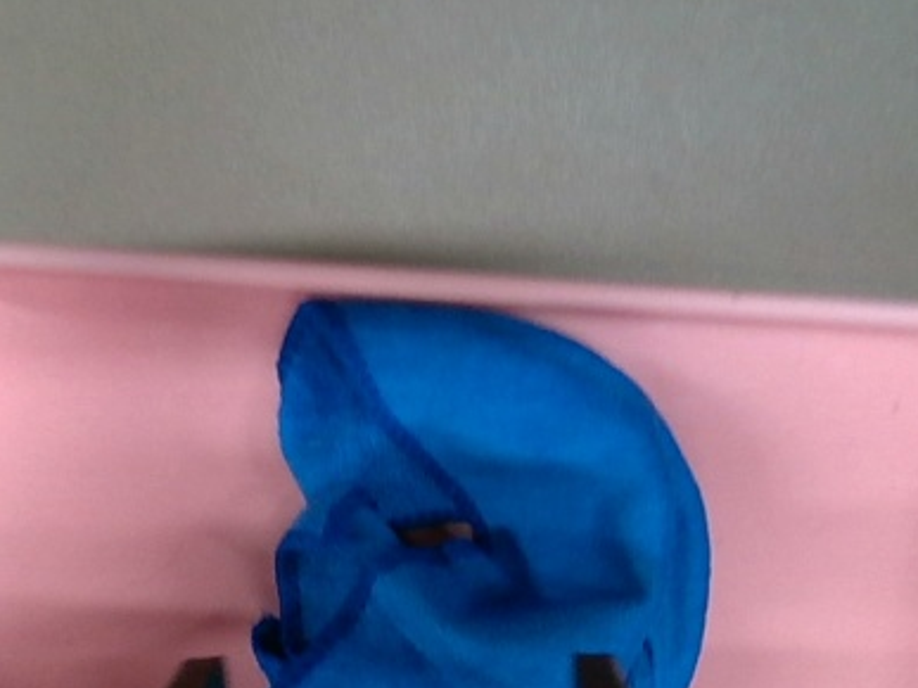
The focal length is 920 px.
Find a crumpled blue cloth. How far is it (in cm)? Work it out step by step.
Location: (489, 558)
Opposite edges: (275, 561), (704, 611)
Size in the image = √((704 - 275)² + (611 - 561)²) = 432 px
Physical size ≈ 12.0 cm
Depth = focal length × physical size / size in the image = 920 × 12.0 / 432 = 25.6 cm
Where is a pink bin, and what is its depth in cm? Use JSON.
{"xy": [881, 504], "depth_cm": 26.9}
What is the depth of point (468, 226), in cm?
25.5
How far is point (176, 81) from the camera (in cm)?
24.8
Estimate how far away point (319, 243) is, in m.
0.26
